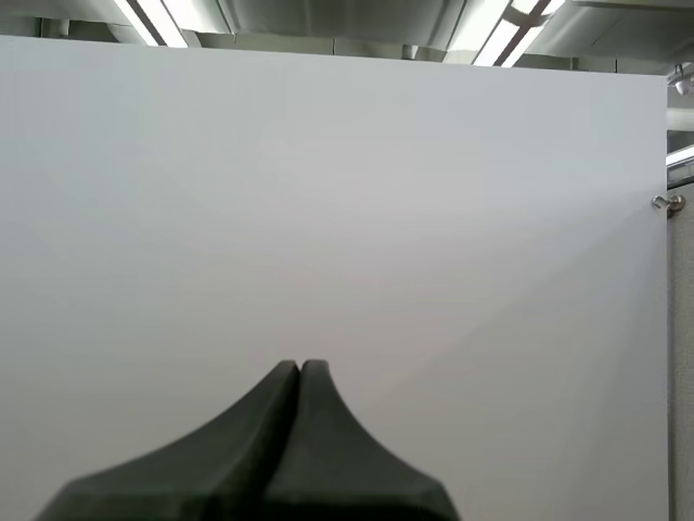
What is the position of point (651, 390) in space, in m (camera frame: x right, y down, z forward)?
(0.361, 0.152, 0.503)

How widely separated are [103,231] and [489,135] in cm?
48.0

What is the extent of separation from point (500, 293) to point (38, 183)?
574 millimetres

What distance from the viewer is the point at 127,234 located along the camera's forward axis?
505 mm

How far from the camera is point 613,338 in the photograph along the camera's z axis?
503 millimetres

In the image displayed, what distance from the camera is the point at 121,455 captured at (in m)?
0.502

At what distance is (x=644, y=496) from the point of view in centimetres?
50.3

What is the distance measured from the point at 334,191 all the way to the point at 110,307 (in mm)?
304

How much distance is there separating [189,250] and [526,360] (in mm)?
426

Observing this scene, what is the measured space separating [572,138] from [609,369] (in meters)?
0.282

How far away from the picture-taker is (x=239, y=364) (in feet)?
1.650

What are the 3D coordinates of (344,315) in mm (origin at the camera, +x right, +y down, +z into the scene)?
(-9, 61, 503)

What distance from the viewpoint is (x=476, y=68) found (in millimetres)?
506

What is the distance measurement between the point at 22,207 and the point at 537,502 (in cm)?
71.9

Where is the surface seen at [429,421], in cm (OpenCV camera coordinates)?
(9.4, 18.9, 50.5)

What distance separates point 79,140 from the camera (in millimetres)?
506

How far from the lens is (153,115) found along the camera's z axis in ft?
1.660

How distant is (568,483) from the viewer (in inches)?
19.84
